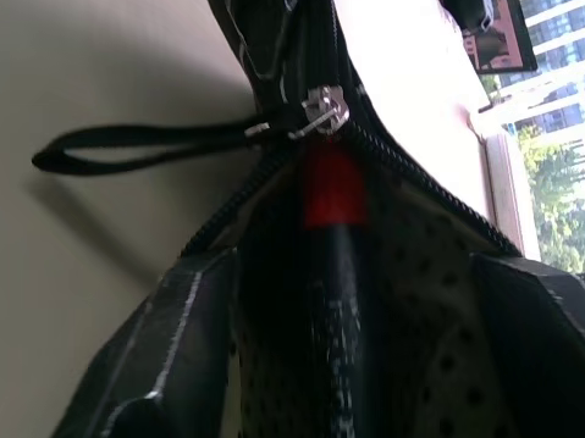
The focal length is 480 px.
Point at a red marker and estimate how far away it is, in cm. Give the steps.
Location: (334, 193)
Endpoints: (311, 320), (382, 314)
Size in the image = √((382 - 311)² + (320 - 314)²) = 71 px
Real size ≈ 1.6 cm
Distance from the camera = focal length × real size / size in the image = 480 × 1.6 / 71 = 10.8 cm
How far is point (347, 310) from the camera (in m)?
0.098
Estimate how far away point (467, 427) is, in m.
0.090
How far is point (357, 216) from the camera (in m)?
0.108
